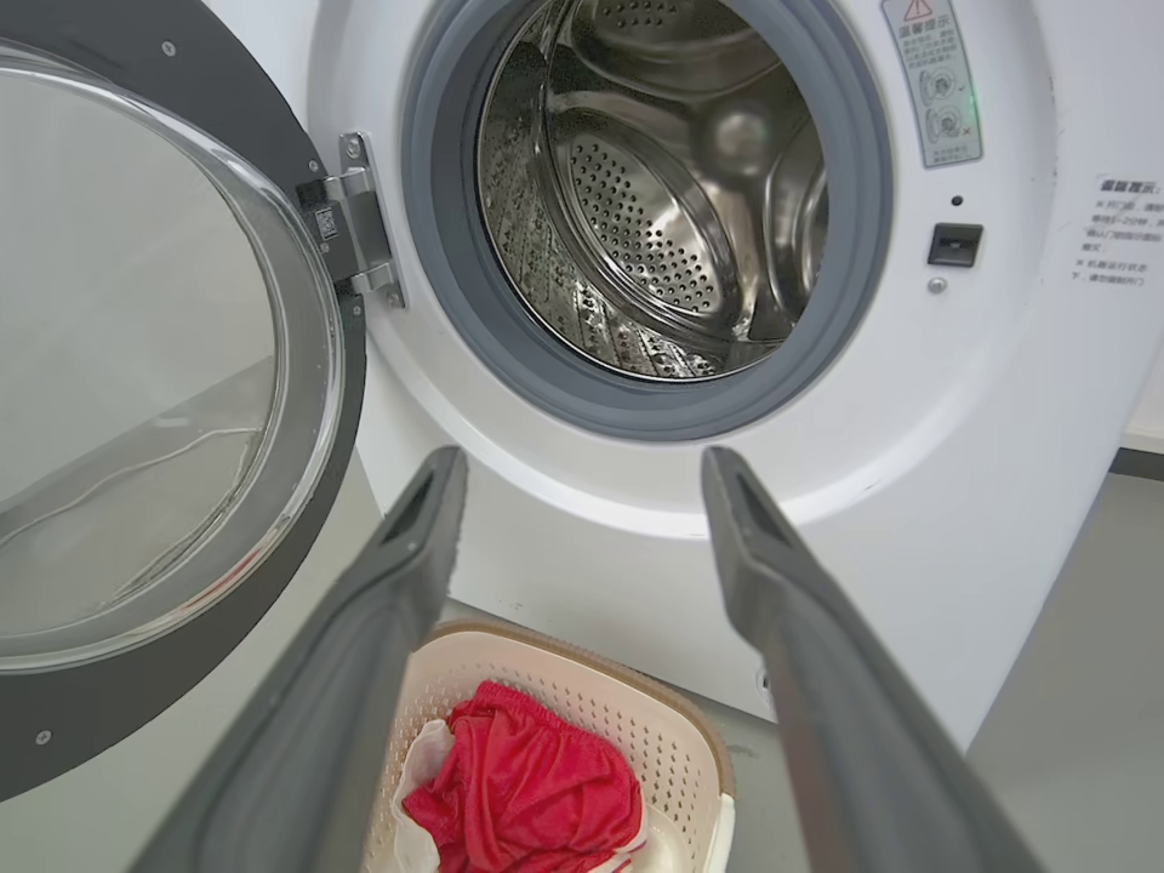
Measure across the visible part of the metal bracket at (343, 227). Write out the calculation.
Real span ≈ 6.0 cm
Endpoints: (311, 235), (382, 219)
Span in the image = √((382 - 311)² + (235 - 219)²) = 73 px
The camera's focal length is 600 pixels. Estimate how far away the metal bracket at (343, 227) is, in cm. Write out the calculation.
Distance = focal length × real span / span in the image = 600 × 6.0 / 73 = 49.3 cm
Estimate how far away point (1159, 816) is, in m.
0.497
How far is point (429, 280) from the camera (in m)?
0.506
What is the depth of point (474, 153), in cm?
49.5
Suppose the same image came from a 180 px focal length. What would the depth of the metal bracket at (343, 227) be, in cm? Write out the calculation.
Distance = focal length × real span / span in the image = 180 × 6.0 / 73 = 14.8 cm
